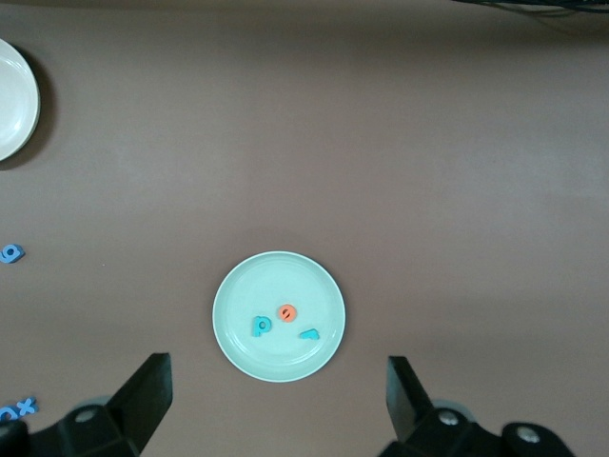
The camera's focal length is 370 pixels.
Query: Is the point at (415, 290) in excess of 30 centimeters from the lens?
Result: Yes
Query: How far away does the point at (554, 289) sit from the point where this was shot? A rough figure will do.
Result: 57 centimeters
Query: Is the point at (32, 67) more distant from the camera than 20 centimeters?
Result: Yes
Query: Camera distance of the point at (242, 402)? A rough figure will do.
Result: 58 centimeters
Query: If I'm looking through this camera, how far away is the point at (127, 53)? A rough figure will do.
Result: 57 centimeters
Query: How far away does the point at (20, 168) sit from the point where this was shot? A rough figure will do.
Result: 58 centimeters
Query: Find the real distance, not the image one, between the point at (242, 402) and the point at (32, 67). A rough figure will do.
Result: 62 centimeters
